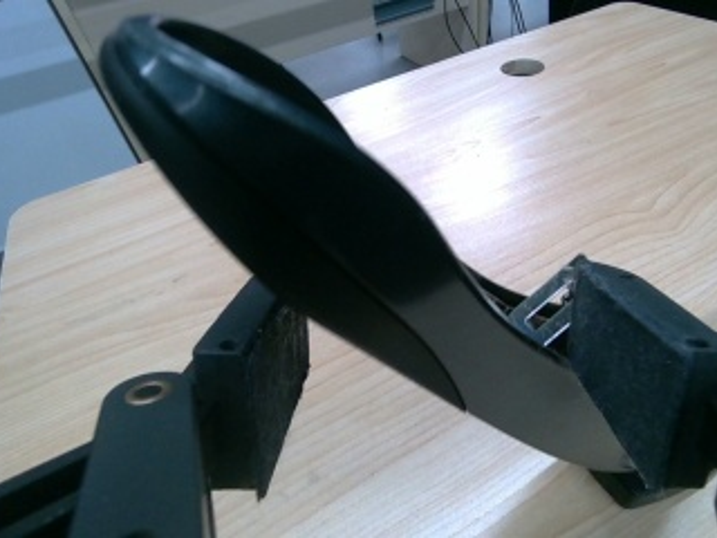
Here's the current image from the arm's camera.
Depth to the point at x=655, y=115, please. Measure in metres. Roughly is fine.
0.43 m
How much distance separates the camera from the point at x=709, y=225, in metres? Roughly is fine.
0.32 m
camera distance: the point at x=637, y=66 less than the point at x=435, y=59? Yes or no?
yes
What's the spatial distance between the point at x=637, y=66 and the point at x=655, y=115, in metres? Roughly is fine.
0.11 m
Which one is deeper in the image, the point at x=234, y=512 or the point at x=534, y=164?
the point at x=534, y=164
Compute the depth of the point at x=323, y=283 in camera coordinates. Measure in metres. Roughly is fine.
0.07 m
